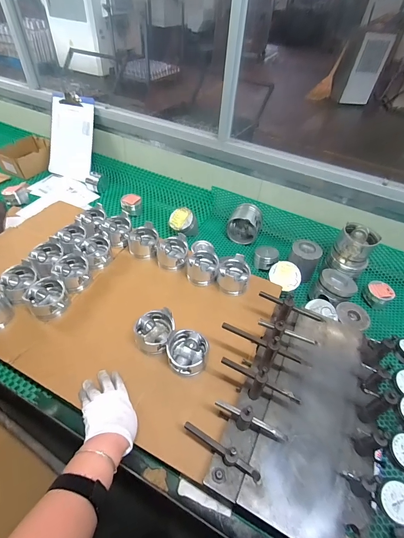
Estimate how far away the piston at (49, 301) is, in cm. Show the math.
Endpoints: (29, 310), (64, 285)
True size ≈ 10.4 cm
Apparent size = √((64 - 29)² + (310 - 285)²) = 43 px
Focal length ≈ 280 px
Depth = focal length × true size / apparent size = 280 × 10.4 / 43 = 67.7 cm
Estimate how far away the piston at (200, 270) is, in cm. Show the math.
Endpoints: (201, 250), (201, 286)
True size ≈ 10.2 cm
Apparent size = 286 - 250 = 36 px
Depth = focal length × true size / apparent size = 280 × 10.2 / 36 = 79.3 cm
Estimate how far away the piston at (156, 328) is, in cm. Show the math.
Endpoints: (154, 310), (154, 355)
True size ≈ 10.1 cm
Apparent size = 355 - 310 = 45 px
Depth = focal length × true size / apparent size = 280 × 10.1 / 45 = 62.8 cm
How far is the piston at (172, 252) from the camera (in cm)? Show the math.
Endpoints: (172, 236), (172, 271)
True size ≈ 10.1 cm
Apparent size = 271 - 236 = 35 px
Depth = focal length × true size / apparent size = 280 × 10.1 / 35 = 80.8 cm
